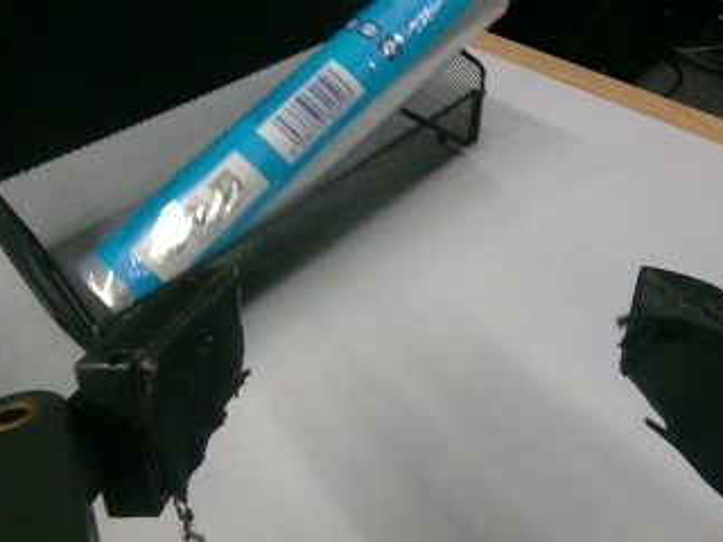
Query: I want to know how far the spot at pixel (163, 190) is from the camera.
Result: 26.3 cm
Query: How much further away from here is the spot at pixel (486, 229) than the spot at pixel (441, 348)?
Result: 5.9 cm
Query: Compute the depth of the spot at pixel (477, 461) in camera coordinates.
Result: 23.3 cm
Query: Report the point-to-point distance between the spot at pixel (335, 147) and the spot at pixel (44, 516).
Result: 24.8 cm
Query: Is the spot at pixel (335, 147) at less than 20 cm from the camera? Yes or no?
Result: no
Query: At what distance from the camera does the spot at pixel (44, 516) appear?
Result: 4.7 cm
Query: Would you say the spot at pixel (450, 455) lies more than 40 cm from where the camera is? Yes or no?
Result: no
